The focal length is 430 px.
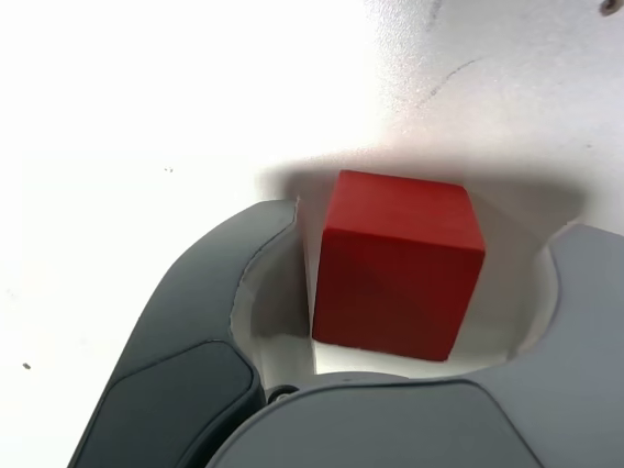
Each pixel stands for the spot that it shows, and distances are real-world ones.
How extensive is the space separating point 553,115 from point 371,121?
0.166 feet

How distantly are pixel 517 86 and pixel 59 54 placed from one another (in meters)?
0.141

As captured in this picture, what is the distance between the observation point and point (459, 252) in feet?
0.340

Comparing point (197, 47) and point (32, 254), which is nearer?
point (197, 47)

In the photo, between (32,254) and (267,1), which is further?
(32,254)

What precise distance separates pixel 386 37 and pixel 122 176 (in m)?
0.103

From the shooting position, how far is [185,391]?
0.219 feet

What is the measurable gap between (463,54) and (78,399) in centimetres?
25.1

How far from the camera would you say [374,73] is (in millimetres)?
125

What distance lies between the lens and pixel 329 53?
0.407 feet

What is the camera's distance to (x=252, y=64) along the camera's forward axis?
0.129 m

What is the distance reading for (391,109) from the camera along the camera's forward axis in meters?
0.129

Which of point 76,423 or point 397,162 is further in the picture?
point 76,423

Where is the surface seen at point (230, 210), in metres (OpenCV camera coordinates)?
(-0.030, -0.009, 0.156)

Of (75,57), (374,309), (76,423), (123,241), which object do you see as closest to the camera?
(374,309)

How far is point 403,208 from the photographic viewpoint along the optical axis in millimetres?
118

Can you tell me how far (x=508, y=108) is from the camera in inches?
4.86

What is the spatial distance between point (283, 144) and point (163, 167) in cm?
4.6

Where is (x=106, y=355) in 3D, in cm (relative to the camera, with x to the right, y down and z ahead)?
(-10.3, 6.1, 21.0)

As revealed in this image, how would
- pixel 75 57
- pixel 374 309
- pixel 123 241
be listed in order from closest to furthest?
pixel 374 309, pixel 75 57, pixel 123 241

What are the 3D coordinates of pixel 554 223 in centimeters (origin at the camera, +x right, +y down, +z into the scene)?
(7.7, -0.3, 13.8)

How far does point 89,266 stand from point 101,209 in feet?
0.105

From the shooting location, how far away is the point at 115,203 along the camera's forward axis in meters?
0.163
